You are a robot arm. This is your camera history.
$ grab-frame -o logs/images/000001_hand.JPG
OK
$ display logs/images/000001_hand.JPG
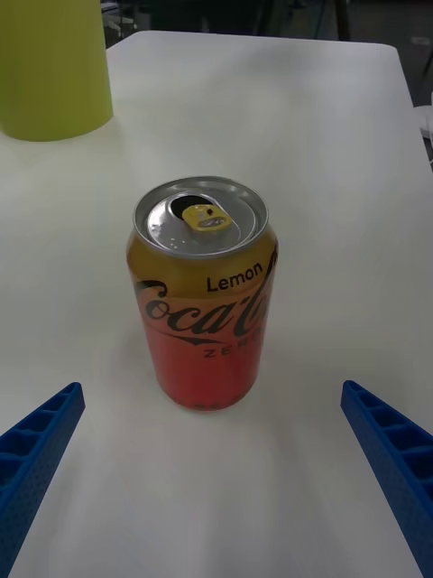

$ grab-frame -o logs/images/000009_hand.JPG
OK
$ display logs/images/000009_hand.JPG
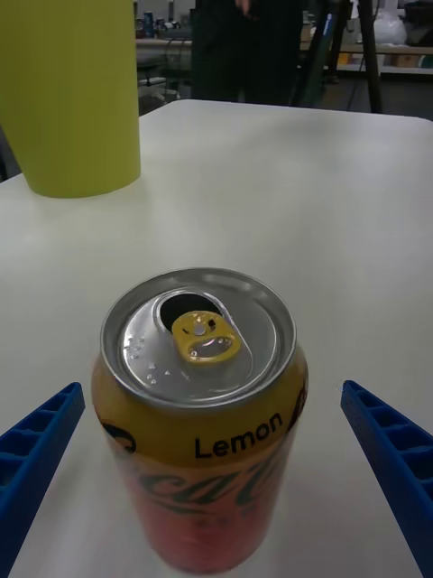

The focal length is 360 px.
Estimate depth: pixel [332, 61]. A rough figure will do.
1234 mm.
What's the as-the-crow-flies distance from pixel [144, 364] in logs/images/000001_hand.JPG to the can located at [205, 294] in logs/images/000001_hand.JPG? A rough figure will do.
118 mm.
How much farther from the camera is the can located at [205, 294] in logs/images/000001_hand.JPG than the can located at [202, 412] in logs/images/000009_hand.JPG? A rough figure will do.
50 mm.
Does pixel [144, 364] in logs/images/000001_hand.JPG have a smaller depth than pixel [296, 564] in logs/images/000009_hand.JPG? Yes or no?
No.
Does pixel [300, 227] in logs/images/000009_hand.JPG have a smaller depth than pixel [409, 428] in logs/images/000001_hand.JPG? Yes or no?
No.
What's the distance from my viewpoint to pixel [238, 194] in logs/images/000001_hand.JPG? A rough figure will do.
156 mm.
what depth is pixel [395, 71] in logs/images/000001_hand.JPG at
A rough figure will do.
640 mm.
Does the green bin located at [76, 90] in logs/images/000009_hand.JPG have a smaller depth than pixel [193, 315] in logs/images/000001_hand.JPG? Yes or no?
No.
